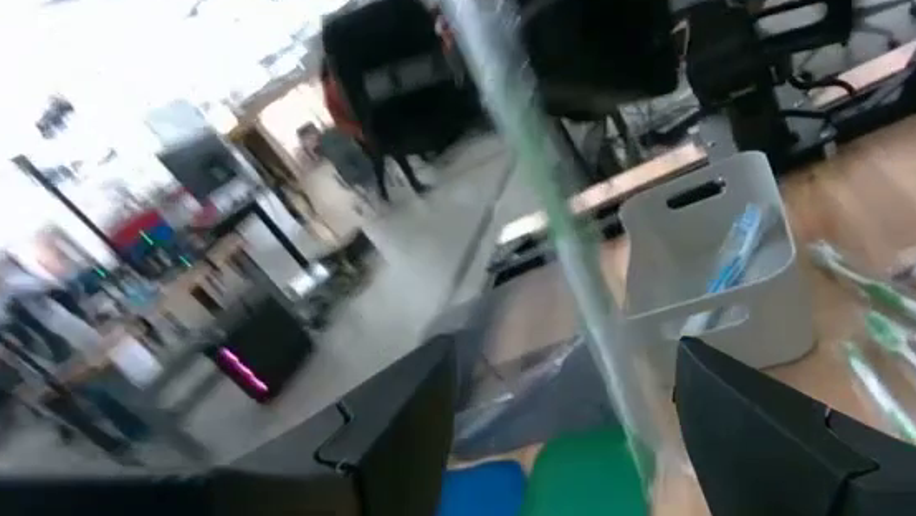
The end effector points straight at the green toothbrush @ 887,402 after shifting 0.21 metres to the right and 0.12 metres down.
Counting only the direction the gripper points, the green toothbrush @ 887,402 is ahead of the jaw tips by 0.18 metres.
